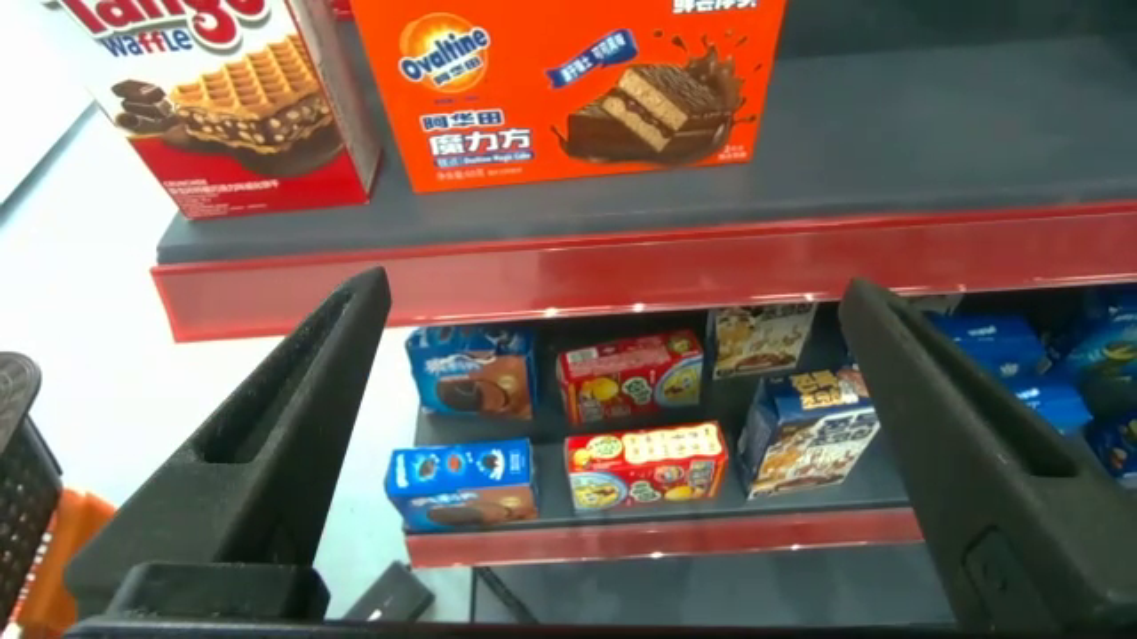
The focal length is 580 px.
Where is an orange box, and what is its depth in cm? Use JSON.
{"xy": [551, 89], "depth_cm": 24.5}
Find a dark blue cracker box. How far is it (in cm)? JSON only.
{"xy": [459, 487], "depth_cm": 50.1}
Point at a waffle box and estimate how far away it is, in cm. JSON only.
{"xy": [219, 73], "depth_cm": 22.5}
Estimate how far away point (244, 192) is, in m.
0.267
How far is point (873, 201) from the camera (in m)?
0.260
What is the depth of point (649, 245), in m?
0.259
